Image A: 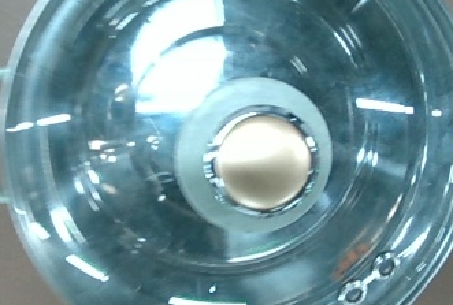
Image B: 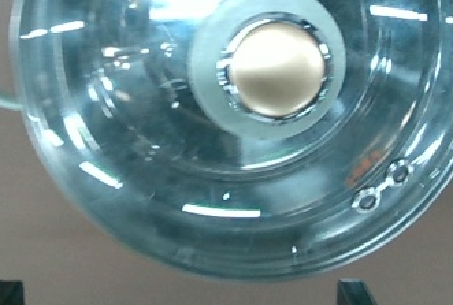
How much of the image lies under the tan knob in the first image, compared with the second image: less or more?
Less
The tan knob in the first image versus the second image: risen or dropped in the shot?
Dropped
